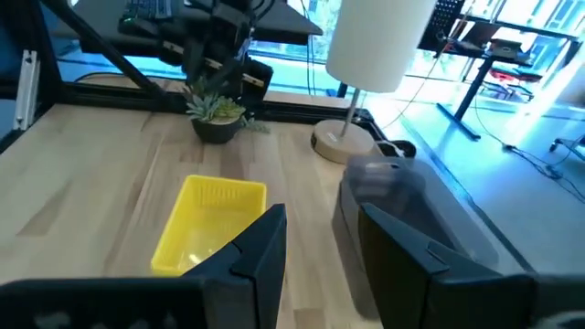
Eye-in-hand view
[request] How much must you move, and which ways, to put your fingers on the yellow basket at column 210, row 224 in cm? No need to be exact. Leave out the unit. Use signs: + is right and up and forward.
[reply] -14, -18, 29
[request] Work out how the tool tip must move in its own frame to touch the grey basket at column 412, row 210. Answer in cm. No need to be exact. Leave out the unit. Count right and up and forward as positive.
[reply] 18, -18, 32
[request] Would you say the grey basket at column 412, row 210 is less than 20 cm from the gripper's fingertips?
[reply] No
